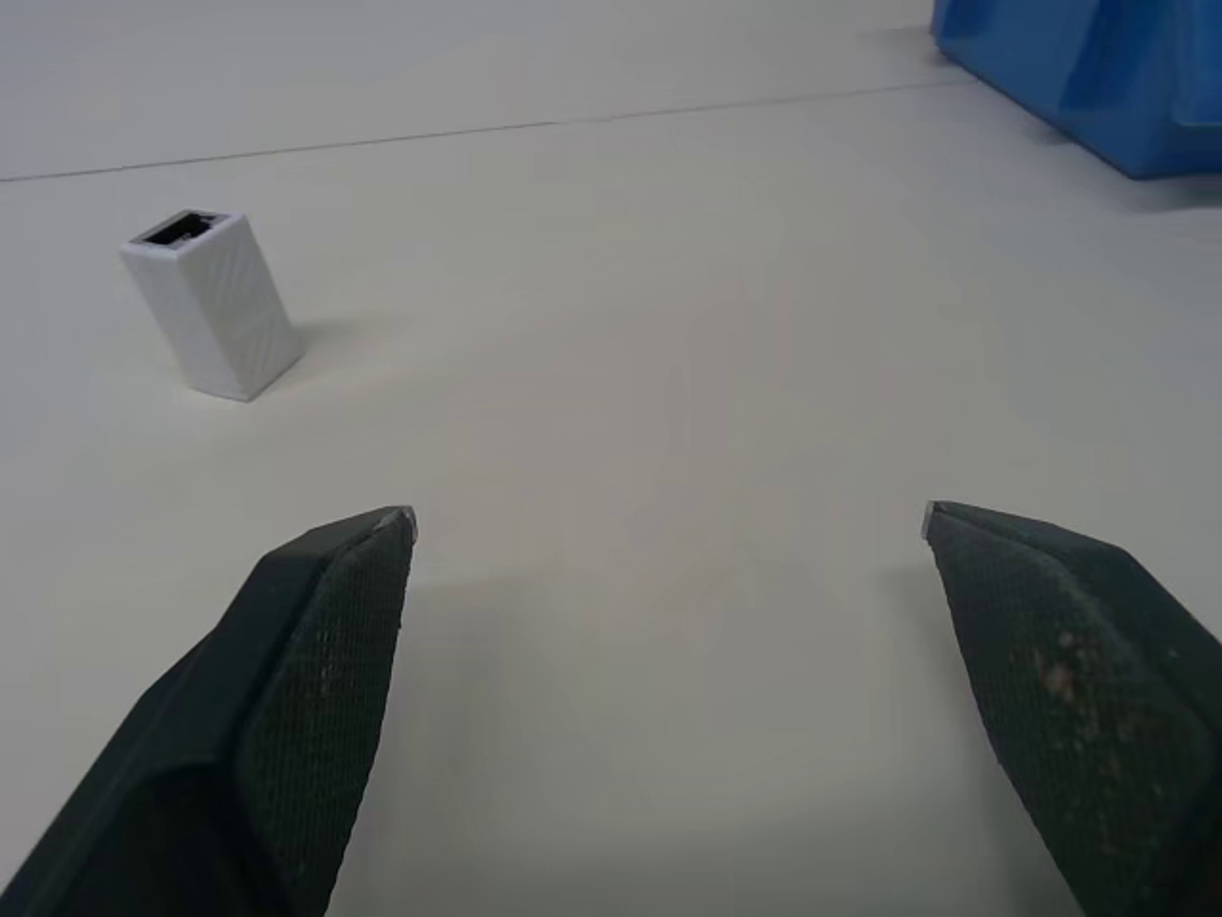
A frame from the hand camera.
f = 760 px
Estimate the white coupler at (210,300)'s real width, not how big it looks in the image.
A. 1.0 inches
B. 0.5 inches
A. 1.0 inches
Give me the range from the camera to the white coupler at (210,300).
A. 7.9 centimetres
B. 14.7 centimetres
B. 14.7 centimetres
